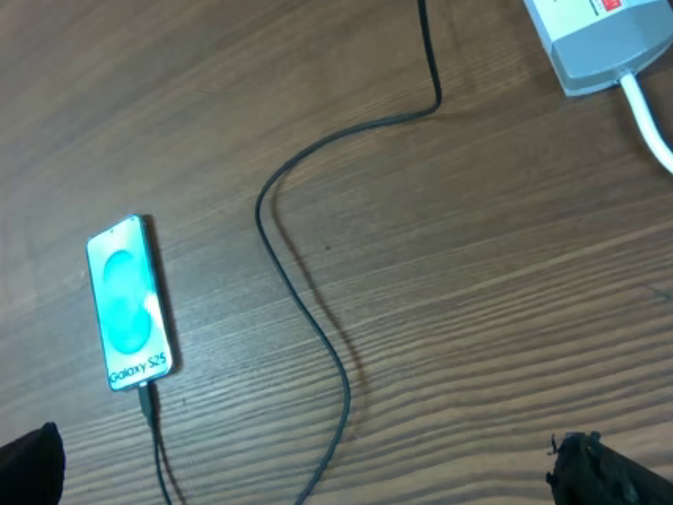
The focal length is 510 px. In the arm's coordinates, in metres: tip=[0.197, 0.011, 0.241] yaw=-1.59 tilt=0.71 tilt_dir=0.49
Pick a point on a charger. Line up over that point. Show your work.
Charger: at (606, 27)
Where the gripper would land: (463, 392)
Error right in the picture: about 0.095 m
Error up in the picture: about 0.217 m
Picture right, in the arm's axes = (cos(yaw), sin(yaw)) = (cos(-1.59), sin(-1.59)) = (-0.019, -1.000)
Picture up, in the arm's axes = (-sin(yaw), cos(yaw)) = (1.000, -0.019)
Move = error right * picture right + error up * picture up = 0.095 * (-0.019, -1.000) + 0.217 * (1.000, -0.019) = (0.215, -0.099) m
Goal = tip + move = (0.197, 0.011) + (0.215, -0.099) = (0.412, -0.088) m
Distance to move = sqrt(0.215^2 + (-0.099)^2) = 0.237 m
Already lined up (within 0.02 m)? 0.237 >= 0.02, so no
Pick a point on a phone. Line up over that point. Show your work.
Phone: at (120, 254)
Where the gripper would land: (463, 392)
Error right in the picture: about -0.289 m
Error up in the picture: about 0.110 m
Picture right, in the arm's axes = (cos(yaw), sin(yaw)) = (cos(-1.59), sin(-1.59)) = (-0.019, -1.000)
Picture up, in the arm's axes = (-sin(yaw), cos(yaw)) = (1.000, -0.019)
Move = error right * picture right + error up * picture up = -0.289 * (-0.019, -1.000) + 0.110 * (1.000, -0.019) = (0.115, 0.287) m
Goal = tip + move = (0.197, 0.011) + (0.115, 0.287) = (0.312, 0.298) m
Distance to move = sqrt(0.115^2 + 0.287^2) = 0.309 m
Already lined up (within 0.02 m)? 0.309 >= 0.02, so no
